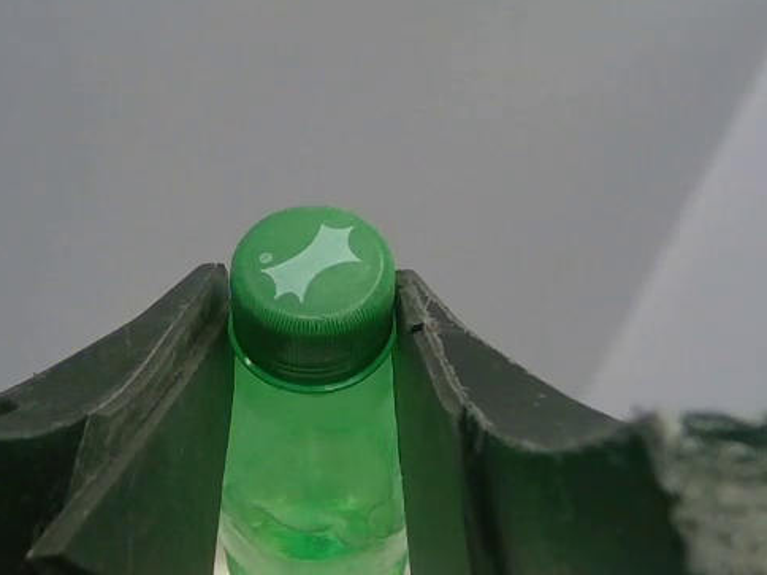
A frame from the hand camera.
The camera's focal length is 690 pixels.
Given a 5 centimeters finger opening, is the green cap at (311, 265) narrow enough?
yes

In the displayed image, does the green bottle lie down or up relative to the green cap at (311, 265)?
down

